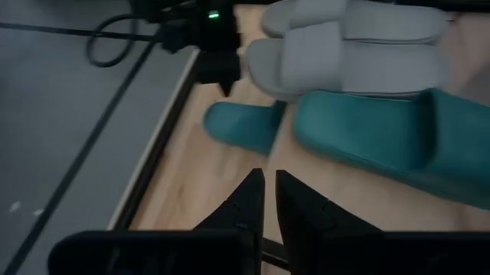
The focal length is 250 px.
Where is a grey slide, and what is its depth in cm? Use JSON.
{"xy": [380, 23], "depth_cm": 35.5}
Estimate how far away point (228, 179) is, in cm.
45.4
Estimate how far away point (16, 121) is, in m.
1.773
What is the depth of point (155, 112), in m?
1.655
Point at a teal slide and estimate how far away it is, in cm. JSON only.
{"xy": [416, 140], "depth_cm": 25.9}
